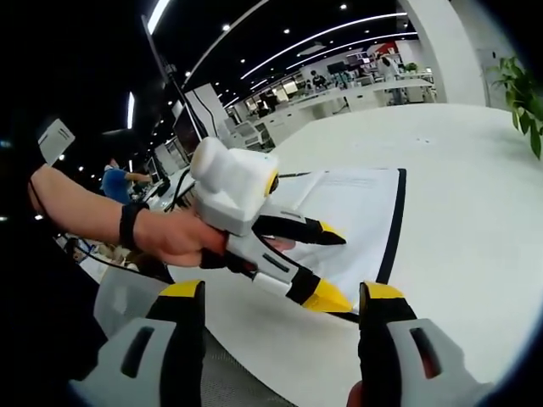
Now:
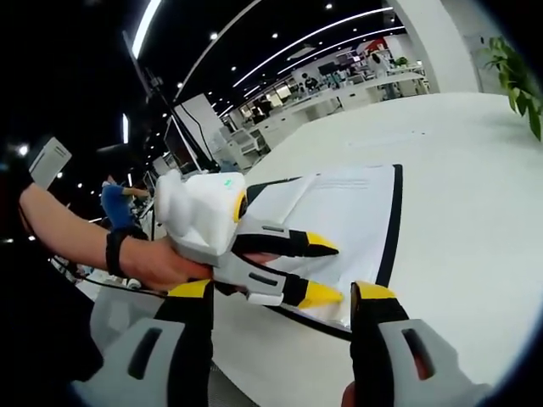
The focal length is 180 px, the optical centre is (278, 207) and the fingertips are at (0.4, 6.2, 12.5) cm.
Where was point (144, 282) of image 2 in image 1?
[157, 255]
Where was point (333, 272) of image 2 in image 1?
[342, 260]
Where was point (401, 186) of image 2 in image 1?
[404, 189]
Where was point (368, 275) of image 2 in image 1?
[371, 271]
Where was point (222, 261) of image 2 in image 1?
[245, 230]
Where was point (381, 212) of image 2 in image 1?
[384, 212]
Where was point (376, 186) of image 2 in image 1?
[381, 187]
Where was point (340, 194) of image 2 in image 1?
[348, 192]
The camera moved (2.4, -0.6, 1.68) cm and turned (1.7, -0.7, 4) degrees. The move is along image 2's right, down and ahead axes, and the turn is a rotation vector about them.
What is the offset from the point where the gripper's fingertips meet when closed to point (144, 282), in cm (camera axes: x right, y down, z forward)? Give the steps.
Same point in image 1: (157, 255)
Lens distortion: too large to triangulate
Estimated depth ≈ 15.6 cm
Right of the camera ≈ -16.0 cm
Down from the camera ≈ 9.0 cm
Offset = (right, down, depth) - fingertips = (-16.0, 9.0, 15.6) - (0.4, 6.2, 12.5) = (-16.4, 2.8, 3.1) cm
Between the fingers? no
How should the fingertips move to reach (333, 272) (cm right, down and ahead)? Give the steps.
Same point in image 1: (342, 260)
Lens distortion: small
Corrected for the turn = (342, 260) rotated by (-1.7, 0.7, -4) degrees = (349, 261)
Shift in x = 349 - 333 = 16 px
Pixels from centre = 349 - 278 = 71 px
Depth = (focal length × move right - pixels from centre × move ahead) / shift = (180 × 2.4 - 71 × 1.68) / 16 = (432 - 119.28) / 16 = 312.72 / 16 = 19.5 cm
Right of the camera ≈ 6.6 cm
Down from the camera ≈ 7.6 cm
Offset = (right, down, depth) - fingertips = (6.6, 7.6, 19.5) - (0.4, 6.2, 12.5) = (6.2, 1.4, 7.0) cm
Between the fingers? no
